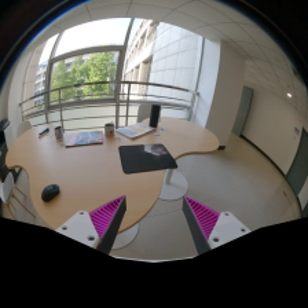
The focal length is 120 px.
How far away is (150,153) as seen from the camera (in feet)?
2.354

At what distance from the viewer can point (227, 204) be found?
4.288 ft

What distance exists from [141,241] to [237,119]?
16.899ft

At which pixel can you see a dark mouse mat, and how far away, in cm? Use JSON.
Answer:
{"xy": [146, 157], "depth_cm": 67.7}

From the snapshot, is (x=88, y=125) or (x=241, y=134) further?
(x=241, y=134)

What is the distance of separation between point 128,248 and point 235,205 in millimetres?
1467

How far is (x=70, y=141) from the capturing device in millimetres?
702

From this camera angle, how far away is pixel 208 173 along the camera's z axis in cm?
182.4

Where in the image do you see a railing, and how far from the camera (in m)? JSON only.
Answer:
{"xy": [97, 90], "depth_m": 1.689}

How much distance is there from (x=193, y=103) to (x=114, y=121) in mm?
1662

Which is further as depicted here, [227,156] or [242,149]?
[242,149]

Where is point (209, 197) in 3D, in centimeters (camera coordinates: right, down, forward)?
(74.0, 58.3, 140.9)

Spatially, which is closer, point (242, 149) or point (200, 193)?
point (200, 193)

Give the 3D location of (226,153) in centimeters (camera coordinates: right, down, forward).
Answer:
(174.8, -0.7, 255.2)

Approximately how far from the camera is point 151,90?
6.720 ft

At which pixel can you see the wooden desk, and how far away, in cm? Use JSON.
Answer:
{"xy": [83, 172], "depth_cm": 50.2}

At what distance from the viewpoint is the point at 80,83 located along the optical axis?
1508 mm

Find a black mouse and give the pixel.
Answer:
(50, 191)

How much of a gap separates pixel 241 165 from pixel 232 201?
1.253 meters

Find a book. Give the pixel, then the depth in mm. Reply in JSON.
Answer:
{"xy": [83, 138], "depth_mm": 753}

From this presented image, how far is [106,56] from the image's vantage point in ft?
4.649

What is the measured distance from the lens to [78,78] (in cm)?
147.0
